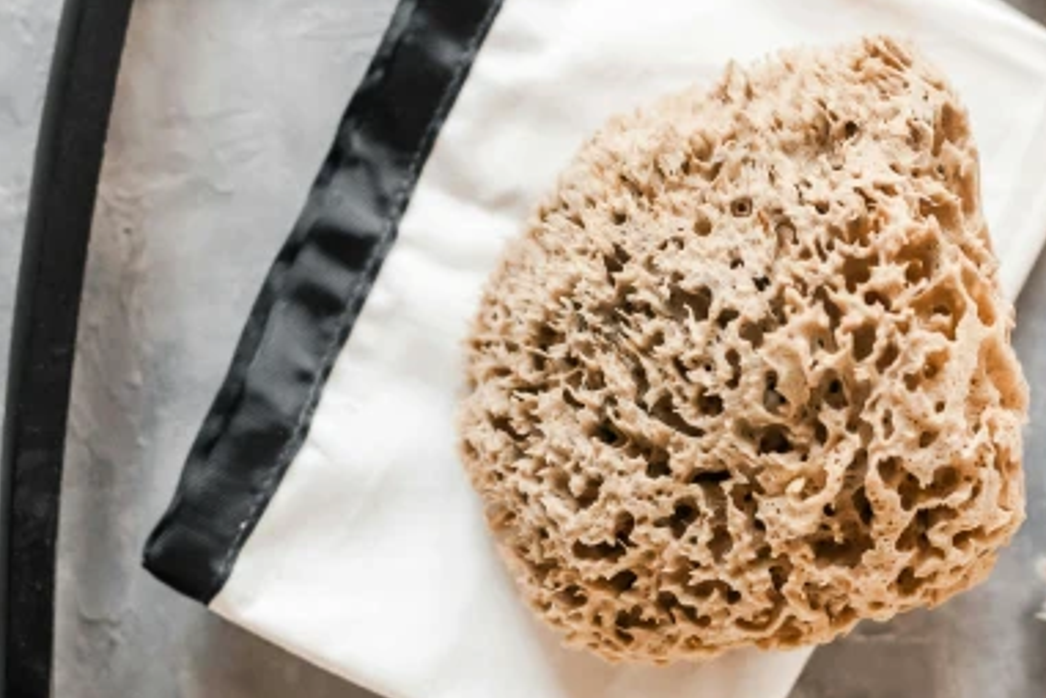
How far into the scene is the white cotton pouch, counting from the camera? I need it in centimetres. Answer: 69.4 cm.
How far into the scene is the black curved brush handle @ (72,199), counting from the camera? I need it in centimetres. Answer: 66.6 cm.
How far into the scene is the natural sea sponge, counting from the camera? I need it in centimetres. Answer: 62.1 cm.
